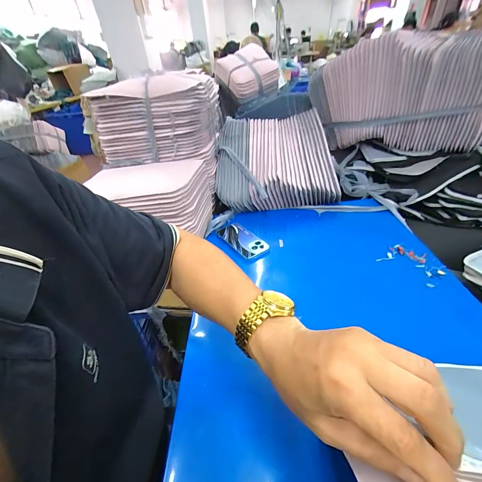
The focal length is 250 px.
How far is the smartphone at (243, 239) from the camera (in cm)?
71.3
